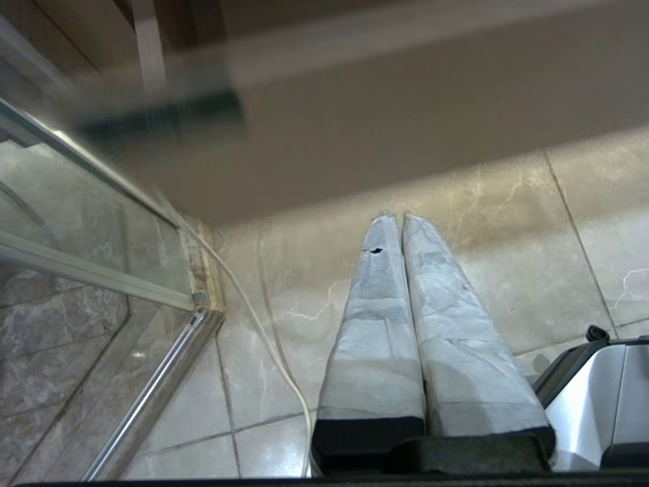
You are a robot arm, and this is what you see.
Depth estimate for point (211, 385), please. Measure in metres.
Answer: 0.586 m
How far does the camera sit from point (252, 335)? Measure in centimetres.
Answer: 60.0 cm
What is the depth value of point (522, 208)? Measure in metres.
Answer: 0.609 m
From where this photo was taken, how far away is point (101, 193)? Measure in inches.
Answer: 17.6 in
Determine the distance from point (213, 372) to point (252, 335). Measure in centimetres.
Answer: 6.8 cm
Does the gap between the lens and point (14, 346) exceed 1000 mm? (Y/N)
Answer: N
